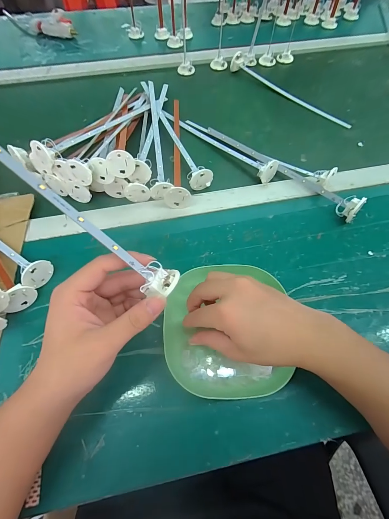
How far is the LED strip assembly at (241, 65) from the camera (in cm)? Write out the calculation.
Endpoints: (236, 53), (350, 128)
Physical size: about 28.3 cm
Size in pixels = sqrt((350 - 236)^2 + (128 - 53)^2) = 136 px
Focal length: about 250 px
Depth = focal length * physical size / size in pixels = 250 * 28.3 / 136 = 52.0 cm
